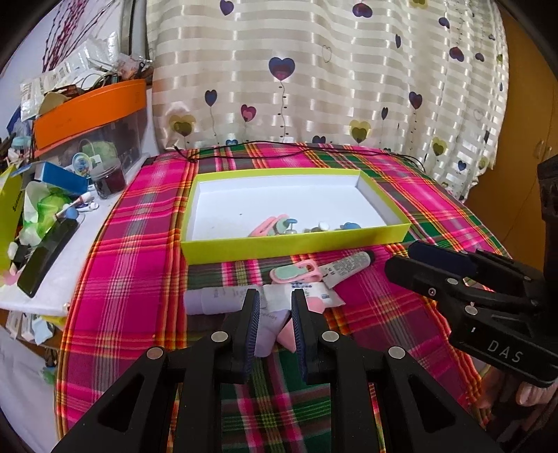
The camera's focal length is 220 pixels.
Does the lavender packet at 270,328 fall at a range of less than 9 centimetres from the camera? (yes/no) no
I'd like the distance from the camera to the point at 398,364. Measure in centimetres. 5.9
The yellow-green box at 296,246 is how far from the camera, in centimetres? 23.2
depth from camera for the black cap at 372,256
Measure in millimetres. 224
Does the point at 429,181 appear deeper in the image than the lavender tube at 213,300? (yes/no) yes
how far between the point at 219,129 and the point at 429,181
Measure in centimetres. 58.3
